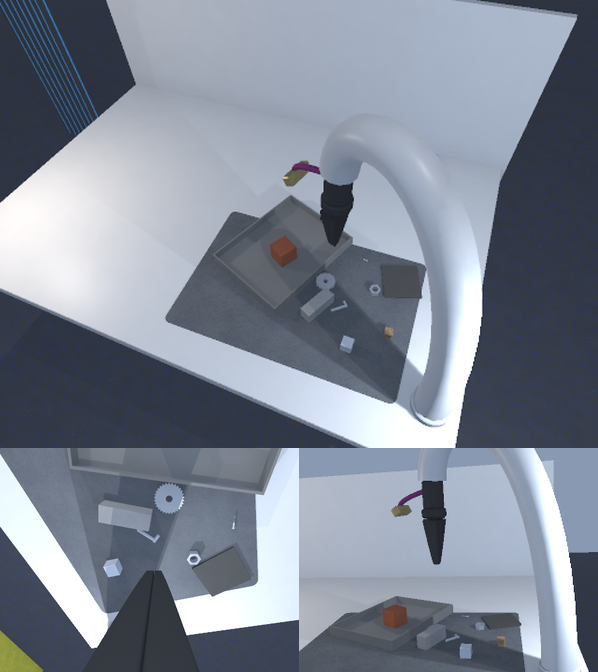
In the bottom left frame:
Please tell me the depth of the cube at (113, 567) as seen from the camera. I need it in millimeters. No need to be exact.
390mm
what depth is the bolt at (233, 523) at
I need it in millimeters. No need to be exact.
336mm
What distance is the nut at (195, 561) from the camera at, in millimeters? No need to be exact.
384mm
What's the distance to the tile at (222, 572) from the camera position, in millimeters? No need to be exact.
394mm
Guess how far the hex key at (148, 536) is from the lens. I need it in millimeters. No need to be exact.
368mm
